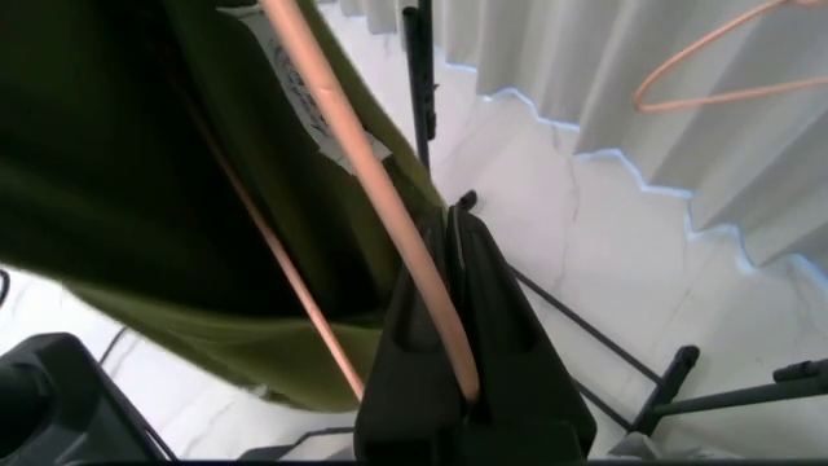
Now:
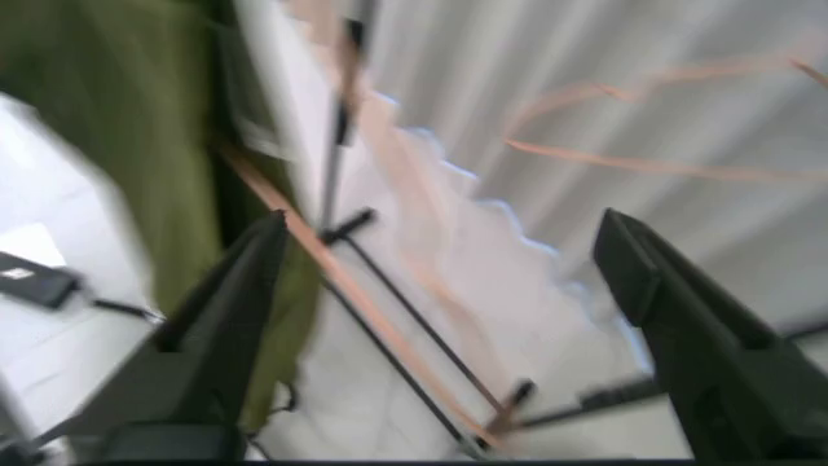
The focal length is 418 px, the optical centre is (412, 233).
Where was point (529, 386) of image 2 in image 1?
[695, 354]
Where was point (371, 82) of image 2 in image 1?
[444, 56]
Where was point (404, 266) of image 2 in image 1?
[520, 243]
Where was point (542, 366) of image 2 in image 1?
[703, 327]
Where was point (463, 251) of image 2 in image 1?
[582, 214]
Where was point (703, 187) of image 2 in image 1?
out of view
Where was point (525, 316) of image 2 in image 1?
[671, 273]
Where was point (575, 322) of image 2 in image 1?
[735, 270]
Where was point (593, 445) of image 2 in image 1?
[789, 412]
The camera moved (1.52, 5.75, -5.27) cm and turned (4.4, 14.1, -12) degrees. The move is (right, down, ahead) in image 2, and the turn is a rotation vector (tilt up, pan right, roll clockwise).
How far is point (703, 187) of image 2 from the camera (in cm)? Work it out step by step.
Match in image 1: out of view, so can't triangulate
Depth by eye: about 96.6 cm
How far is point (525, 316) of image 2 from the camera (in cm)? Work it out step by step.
Match in image 1: (671, 273)
Lens distortion: small
Without the rotation = (671, 273) rotated by (-4.4, -14.1, 12) degrees = (533, 338)
Shift in y = 338 - 316 = 22 px
Pixels from centre = 338 - 233 = 105 px
Depth = (focal length * move down - pixels from centre * move ahead) / shift = (418 * 5.75 - 105 * (-5.27)) / 22 = (2403.5 - (-553.35)) / 22 = 2956.85 / 22 = 134.4 cm
